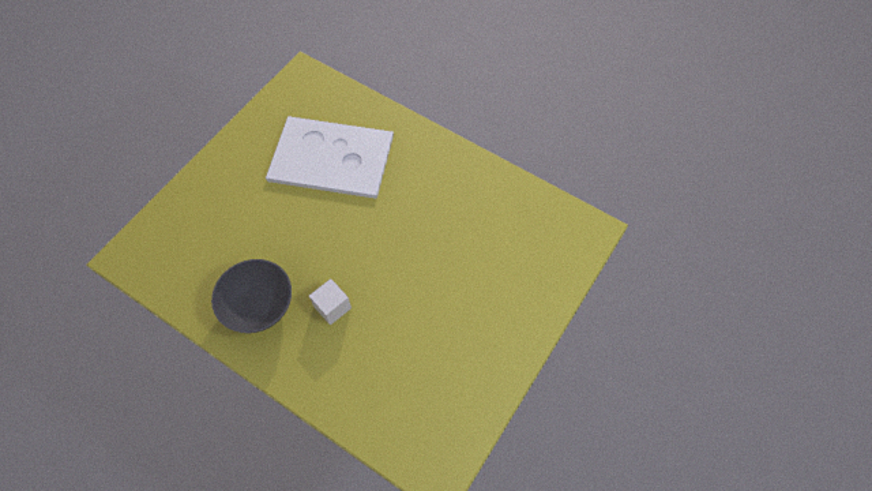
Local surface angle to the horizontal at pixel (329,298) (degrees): 0
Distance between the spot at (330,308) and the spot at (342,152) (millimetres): 323
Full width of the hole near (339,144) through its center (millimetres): 28
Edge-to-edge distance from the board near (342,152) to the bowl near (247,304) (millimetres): 176
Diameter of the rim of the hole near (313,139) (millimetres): 41
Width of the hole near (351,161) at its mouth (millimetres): 36
